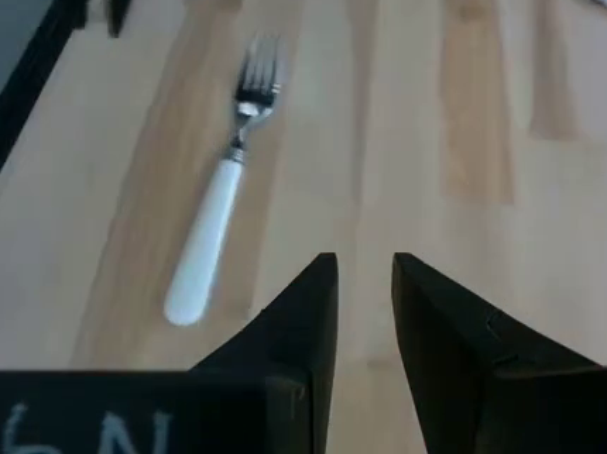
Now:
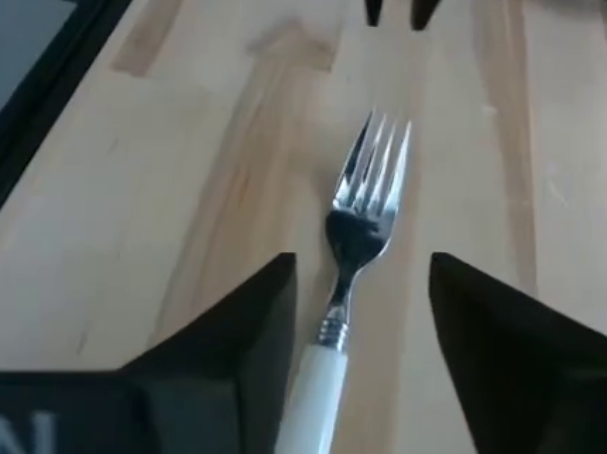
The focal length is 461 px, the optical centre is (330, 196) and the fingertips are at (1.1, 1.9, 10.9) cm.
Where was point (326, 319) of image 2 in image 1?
[230, 149]
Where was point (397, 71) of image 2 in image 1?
[286, 6]
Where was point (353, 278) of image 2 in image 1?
[248, 128]
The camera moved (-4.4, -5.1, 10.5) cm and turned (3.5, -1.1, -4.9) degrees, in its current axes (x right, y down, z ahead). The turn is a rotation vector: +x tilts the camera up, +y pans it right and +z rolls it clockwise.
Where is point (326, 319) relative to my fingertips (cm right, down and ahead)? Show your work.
In image 1: (230, 149)
Lens distortion: small
Corrected for the turn = (230, 149) rotated by (-3.5, 1.1, 4.9) degrees = (243, 170)
Shift in y = 170 − 319 = -149 px
Pixels from centre = 170 − 196 = -26 px
Depth = (focal length × move down − pixels from centre × move ahead) / shift = (461 × (-5.1) − (-26) × 10.5) / (-149) = (-2351.1 − (-273)) / (-149) = -2078.1 / (-149) = 13.9 cm
Right of the camera = (x − centre x) × depth / focal length = (326 − 330) × 13.9 / 461 = -0.1 cm
Down from the camera = (y − centre y) × depth / focal length = (319 − 196) × 13.9 / 461 = 3.7 cm
Offset = (right, down, depth) − fingertips = (-0.1, 3.7, 13.9) − (1.1, 1.9, 10.9) = (-1.2, 1.8, 3.0) cm
Between the fingers? no
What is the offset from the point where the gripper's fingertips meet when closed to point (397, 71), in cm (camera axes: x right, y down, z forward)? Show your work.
In image 1: (286, 6)
Lens distortion: small
Corrected for the turn = (286, 6) rotated by (-3.5, 1.1, 4.9) degrees = (311, 36)
Shift in x = 311 − 397 = -86 px
Pixels from centre = 311 − 330 = -19 px
Depth = (focal length × move right − pixels from centre × move ahead) / shift = (461 × (-4.4) − (-19) × 10.5) / (-86) = (-2028.4 − (-199.5)) / (-86) = -1828.9 / (-86) = 21.3 cm
Right of the camera = (x − centre x) × depth / focal length = (397 − 330) × 21.3 / 461 = 3.1 cm
Down from the camera = (y − centre y) × depth / focal length = (71 − 196) × 21.3 / 461 = -5.8 cm
Offset = (right, down, depth) − fingertips = (3.1, -5.8, 21.3) − (1.1, 1.9, 10.9) = (2.0, -7.7, 10.4) cm
Between the fingers? no
